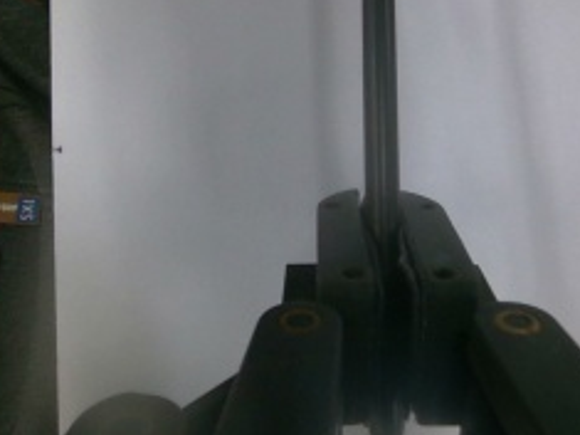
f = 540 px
depth reading for pixel (378, 122)	9.2 cm
distance from camera to pixel (154, 137)	16.5 cm
Euclidean pixel (378, 122)–pixel (309, 404)	5.2 cm
